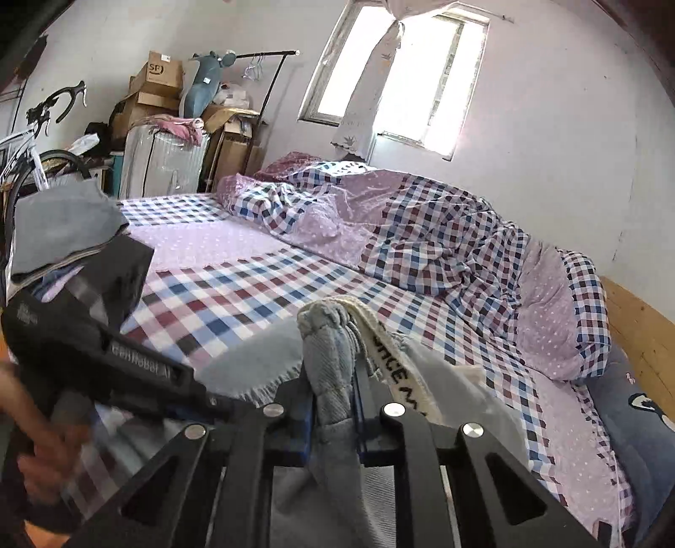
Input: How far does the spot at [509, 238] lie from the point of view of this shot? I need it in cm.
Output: approximately 81.7 cm
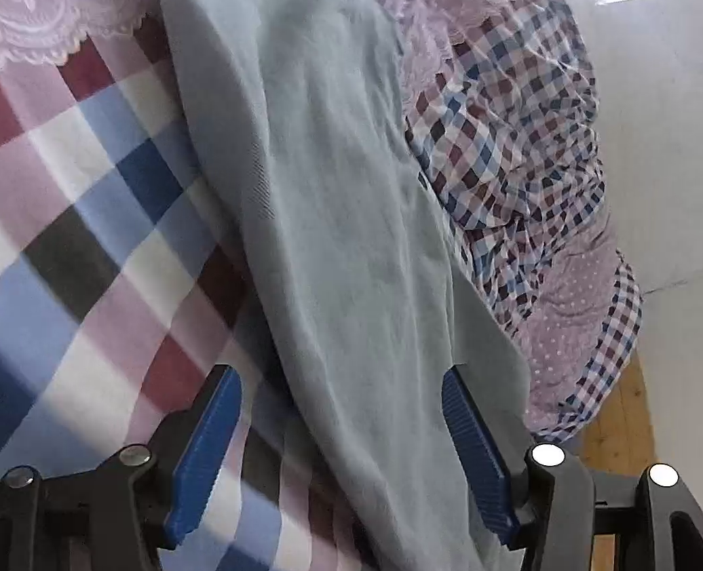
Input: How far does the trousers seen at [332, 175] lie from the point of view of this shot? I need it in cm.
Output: approximately 20.5 cm
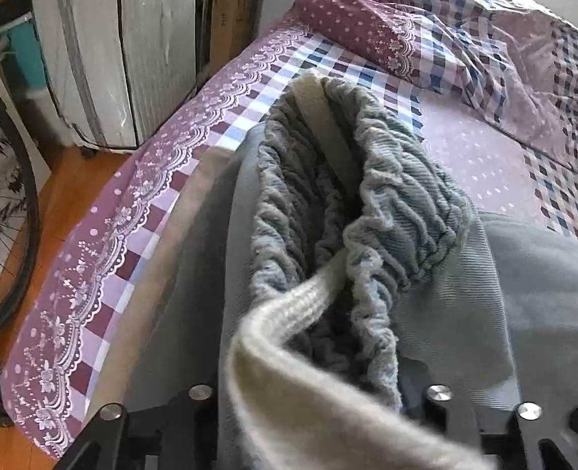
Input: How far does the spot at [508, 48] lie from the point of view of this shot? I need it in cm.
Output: approximately 53.2 cm
